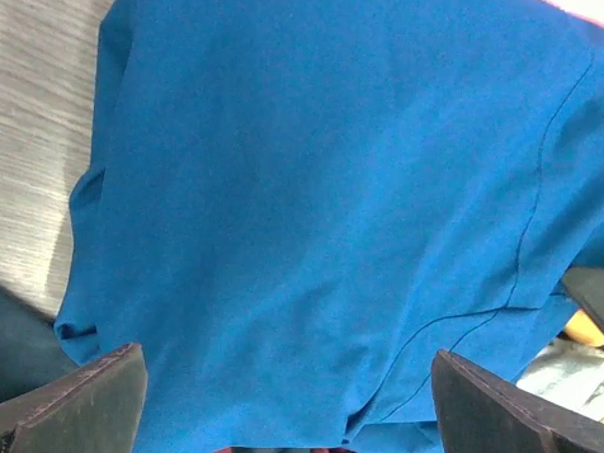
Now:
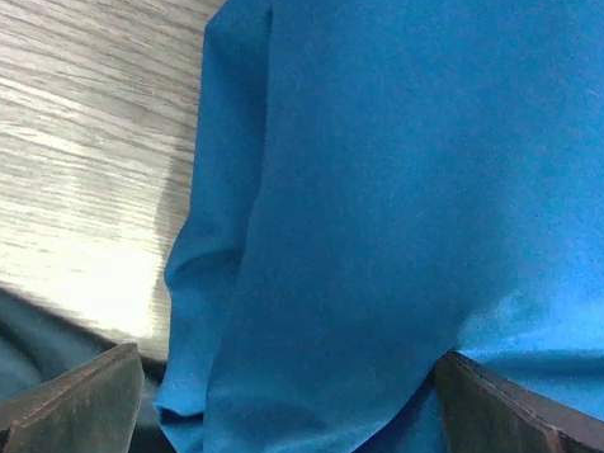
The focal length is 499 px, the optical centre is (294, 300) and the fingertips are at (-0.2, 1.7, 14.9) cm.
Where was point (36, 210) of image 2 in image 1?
out of view
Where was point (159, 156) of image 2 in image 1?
[57, 127]
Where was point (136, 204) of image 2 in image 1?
[39, 165]
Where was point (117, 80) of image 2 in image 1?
[26, 68]
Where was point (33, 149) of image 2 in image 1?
out of view
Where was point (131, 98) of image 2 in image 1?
[35, 81]
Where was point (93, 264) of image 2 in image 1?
[2, 216]
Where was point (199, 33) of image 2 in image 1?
[87, 42]
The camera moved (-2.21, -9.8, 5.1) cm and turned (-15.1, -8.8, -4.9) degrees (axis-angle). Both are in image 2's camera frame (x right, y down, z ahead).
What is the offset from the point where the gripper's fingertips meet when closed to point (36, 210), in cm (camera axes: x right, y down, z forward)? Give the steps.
Same point in image 1: out of view, so can't triangulate
Depth by eye ≈ 16.1 cm
Right of the camera = (x - centre x) · depth / focal length = (36 - 294) · 16.1 / 499 = -8.3 cm
Down from the camera = (y - centre y) · depth / focal length = (210 - 300) · 16.1 / 499 = -2.9 cm
From the fingertips = (right, down, depth) - fingertips = (-8.3, -2.9, 16.1) - (-0.2, 1.7, 14.9) = (-8.1, -4.6, 1.2) cm
Would closing now pinch that exact spot? no
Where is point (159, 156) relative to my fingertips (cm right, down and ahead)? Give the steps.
Same point in image 1: (57, 127)
Lens distortion: small
Without the rotation = (57, 127) rotated by (15.1, 8.8, 4.9) degrees = (142, -42)
Disparity in y = -42 - 156 = -198 px
Pixels from centre = -42 - 300 = -342 px
Depth = (focal length · move down - pixels from centre · move ahead) / disparity = (499 · (-9.8) - (-342) · 5.1) / (-198) = (-4890.2 - (-1744.2)) / (-198) = -3146 / (-198) = 15.9 cm
Right of the camera = (x - centre x) · depth / focal length = (159 - 294) · 15.9 / 499 = -4.3 cm
Down from the camera = (y - centre y) · depth / focal length = (156 - 300) · 15.9 / 499 = -4.6 cm
From the fingertips = (right, down, depth) - fingertips = (-4.3, -4.6, 15.9) - (-0.2, 1.7, 14.9) = (-4.1, -6.3, 1.0) cm
Would closing now pinch that exact spot? no
